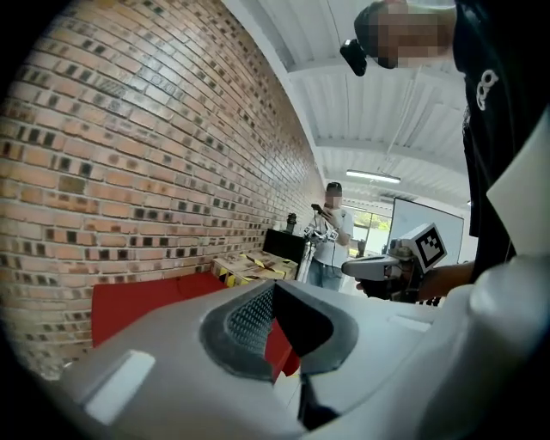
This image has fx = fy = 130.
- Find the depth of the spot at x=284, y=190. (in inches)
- approx. 59.1 inches
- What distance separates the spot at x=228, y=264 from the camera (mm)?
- approx. 776 millimeters
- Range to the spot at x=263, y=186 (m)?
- approx. 1.126 meters
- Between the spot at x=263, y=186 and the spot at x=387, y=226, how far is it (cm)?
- approx. 531.1 centimeters
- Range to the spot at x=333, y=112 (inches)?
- approx. 63.4 inches
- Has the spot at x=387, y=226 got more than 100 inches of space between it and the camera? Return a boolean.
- true
